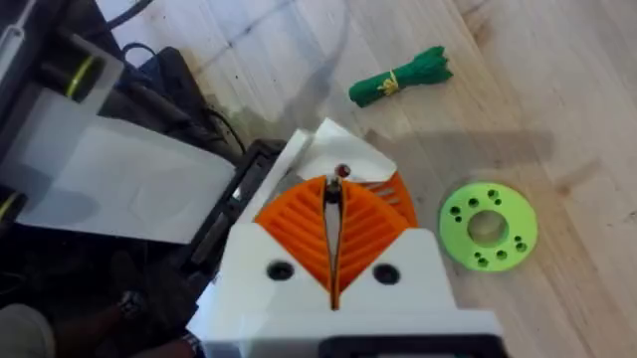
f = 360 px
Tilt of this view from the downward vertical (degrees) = 16
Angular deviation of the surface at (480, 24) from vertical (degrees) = 90
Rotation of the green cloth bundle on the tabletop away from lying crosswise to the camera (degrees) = 18
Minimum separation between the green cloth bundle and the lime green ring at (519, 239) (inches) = 4.1
